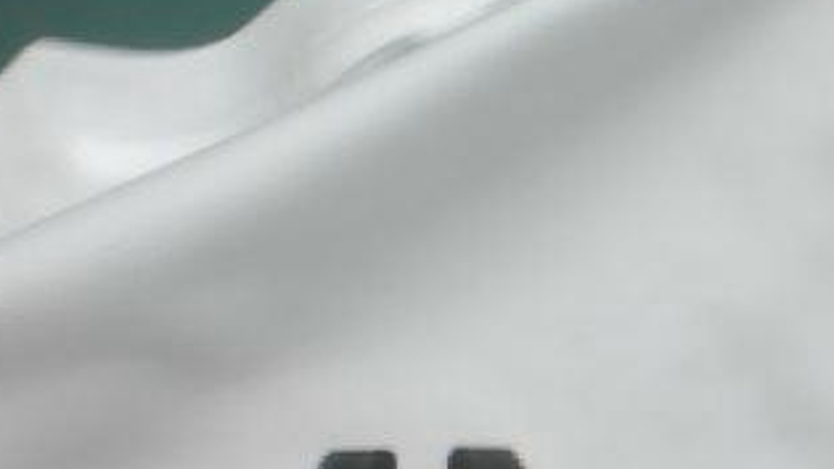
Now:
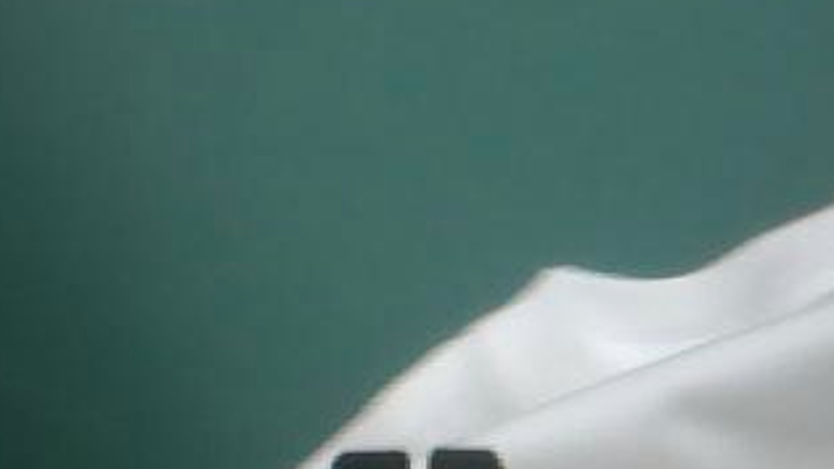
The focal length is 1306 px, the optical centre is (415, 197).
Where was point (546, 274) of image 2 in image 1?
[12, 57]
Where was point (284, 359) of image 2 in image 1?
out of view
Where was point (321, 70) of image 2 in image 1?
out of view
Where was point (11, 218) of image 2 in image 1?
out of view
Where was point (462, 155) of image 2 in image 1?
out of view
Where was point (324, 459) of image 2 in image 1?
out of view
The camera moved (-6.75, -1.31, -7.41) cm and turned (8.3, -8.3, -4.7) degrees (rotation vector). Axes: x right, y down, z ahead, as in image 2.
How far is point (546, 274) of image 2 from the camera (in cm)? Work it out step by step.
Match in image 1: (12, 57)
Lens distortion: small
Corrected for the turn = (12, 57) rotated by (-8.3, 8.3, 4.7) degrees = (218, 225)
Parallax in x = 218 - 546 = -328 px
Pixels from centre = 218 - 415 = -197 px
Depth = (focal length * move right - pixels from centre * move ahead) / parallax = (1306 * (-6.75) - (-197) * (-7.41)) / (-328) = (-8815.5 - 1459.77) / (-328) = -10275.27 / (-328) = 31.3 cm
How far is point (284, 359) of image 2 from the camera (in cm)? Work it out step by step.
Match in image 1: out of view, so can't triangulate
Estimated depth: about 31.3 cm
